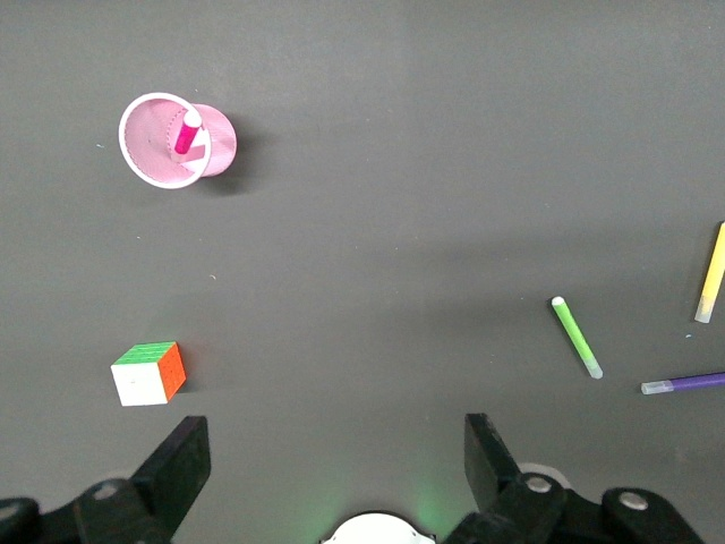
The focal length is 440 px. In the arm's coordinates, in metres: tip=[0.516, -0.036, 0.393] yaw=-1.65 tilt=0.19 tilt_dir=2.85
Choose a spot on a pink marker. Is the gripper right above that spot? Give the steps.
Pink marker: pixel (193, 119)
Where the gripper would land: (370, 240)
Error right in the picture ~ -0.159 m
Error up in the picture ~ 0.138 m
Picture right, in the arm's axes = (cos(yaw), sin(yaw)) = (cos(-1.65), sin(-1.65)) = (-0.079, -0.997)
Picture up, in the arm's axes = (-sin(yaw), cos(yaw)) = (0.997, -0.079)
Move = error right * picture right + error up * picture up = -0.159 * (-0.079, -0.997) + 0.138 * (0.997, -0.079) = (0.150, 0.148) m
New position = tip + move = (0.516, -0.036) + (0.150, 0.148) = (0.666, 0.112) m
Distance to move = sqrt(0.150**2 + 0.148**2) = 0.211 m
Lined up (within 0.02 m)? 0.211 >= 0.02, so no
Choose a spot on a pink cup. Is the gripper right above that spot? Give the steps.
Pink cup: pixel (150, 129)
Where the gripper would land: (370, 240)
Error right in the picture ~ -0.232 m
Error up in the picture ~ 0.134 m
Picture right, in the arm's axes = (cos(yaw), sin(yaw)) = (cos(-1.65), sin(-1.65)) = (-0.079, -0.997)
Picture up, in the arm's axes = (-sin(yaw), cos(yaw)) = (0.997, -0.079)
Move = error right * picture right + error up * picture up = -0.232 * (-0.079, -0.997) + 0.134 * (0.997, -0.079) = (0.152, 0.221) m
New position = tip + move = (0.516, -0.036) + (0.152, 0.221) = (0.668, 0.185) m
Distance to move = sqrt(0.152**2 + 0.221**2) = 0.268 m
Lined up (within 0.02 m)? 0.268 >= 0.02, so no
